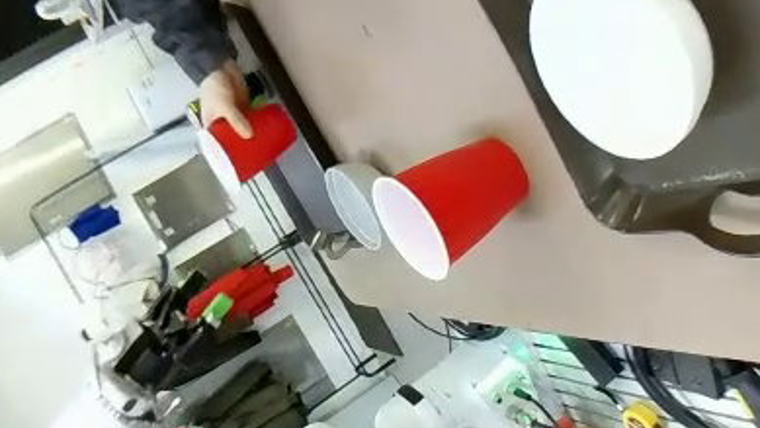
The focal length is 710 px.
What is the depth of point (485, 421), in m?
1.13
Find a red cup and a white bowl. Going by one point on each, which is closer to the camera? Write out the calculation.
Red cup: at (444, 204), depth ≈ 55.0 cm
White bowl: at (618, 38), depth ≈ 34.1 cm
Compare the depths: 34.1 < 55.0
Answer: white bowl
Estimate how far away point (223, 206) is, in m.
3.83
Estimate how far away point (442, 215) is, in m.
0.55
